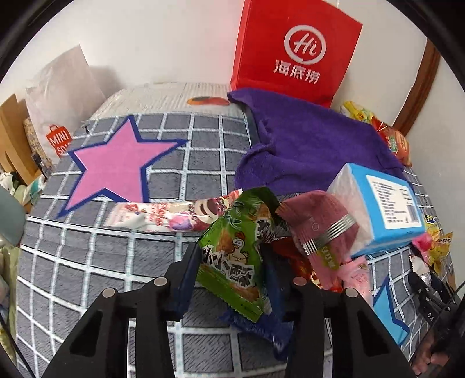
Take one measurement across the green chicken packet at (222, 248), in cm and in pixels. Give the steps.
Real size ≈ 3.8 cm
Edges: (200, 246), (260, 254)
Size in pixels = √((260 − 200)² + (254 − 246)²) = 61 px
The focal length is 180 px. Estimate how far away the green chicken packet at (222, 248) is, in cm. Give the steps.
Distance from the camera = focal length × real size / size in pixels = 180 × 3.8 / 61 = 11.2 cm
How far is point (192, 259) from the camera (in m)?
0.096
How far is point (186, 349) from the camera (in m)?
0.095
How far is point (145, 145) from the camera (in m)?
0.204
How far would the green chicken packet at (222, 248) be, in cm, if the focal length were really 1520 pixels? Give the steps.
Distance from the camera = focal length × real size / size in pixels = 1520 × 3.8 / 61 = 94.7 cm
